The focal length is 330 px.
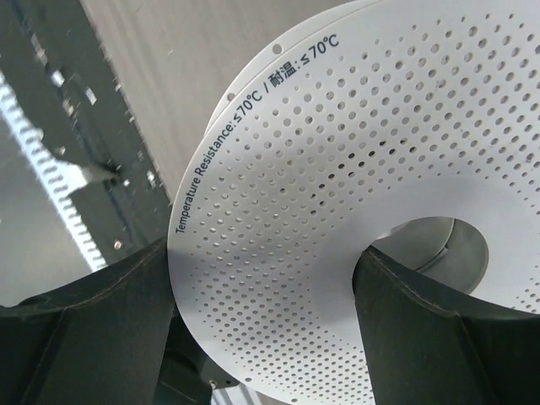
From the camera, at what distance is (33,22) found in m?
0.293

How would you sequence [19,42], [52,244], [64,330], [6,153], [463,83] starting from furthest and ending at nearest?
[52,244], [6,153], [19,42], [463,83], [64,330]

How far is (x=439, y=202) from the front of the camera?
113mm

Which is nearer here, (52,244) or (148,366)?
(148,366)

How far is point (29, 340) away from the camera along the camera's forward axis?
54 millimetres

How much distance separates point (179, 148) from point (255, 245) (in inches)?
9.24

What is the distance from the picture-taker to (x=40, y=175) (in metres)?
0.348

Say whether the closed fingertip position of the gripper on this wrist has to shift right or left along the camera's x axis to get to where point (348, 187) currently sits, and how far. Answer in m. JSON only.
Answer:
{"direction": "right", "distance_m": 0.028}

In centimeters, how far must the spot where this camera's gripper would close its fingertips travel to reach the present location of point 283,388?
7.0

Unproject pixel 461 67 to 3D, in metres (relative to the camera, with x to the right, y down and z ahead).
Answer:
(0.054, -0.038, 0.092)

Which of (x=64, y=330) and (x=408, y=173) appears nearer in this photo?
(x=64, y=330)

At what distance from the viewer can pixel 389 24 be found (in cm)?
8.7

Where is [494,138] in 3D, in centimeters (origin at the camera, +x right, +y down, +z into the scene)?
(7.1, -2.0, 10.4)

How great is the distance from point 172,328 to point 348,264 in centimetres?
29.3

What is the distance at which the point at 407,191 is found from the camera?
0.110 meters

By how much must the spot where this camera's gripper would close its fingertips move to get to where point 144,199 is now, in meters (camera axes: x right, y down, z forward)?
(-0.131, -0.021, 0.199)

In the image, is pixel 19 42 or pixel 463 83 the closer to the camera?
pixel 463 83

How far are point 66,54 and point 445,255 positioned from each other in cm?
34.7

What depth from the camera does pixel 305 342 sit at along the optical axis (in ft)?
0.462

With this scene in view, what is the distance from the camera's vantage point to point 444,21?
0.087 meters

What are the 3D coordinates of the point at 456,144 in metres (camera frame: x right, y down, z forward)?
(0.058, -0.018, 0.104)

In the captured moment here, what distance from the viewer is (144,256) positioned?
110 millimetres

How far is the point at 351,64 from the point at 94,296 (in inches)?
3.49

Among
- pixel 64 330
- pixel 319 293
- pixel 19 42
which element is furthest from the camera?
pixel 19 42

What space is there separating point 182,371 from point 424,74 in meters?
0.309

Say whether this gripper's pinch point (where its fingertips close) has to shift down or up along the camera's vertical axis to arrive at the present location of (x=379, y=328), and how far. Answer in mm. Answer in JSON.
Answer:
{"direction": "down", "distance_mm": 23}

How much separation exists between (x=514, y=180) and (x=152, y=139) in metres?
0.298
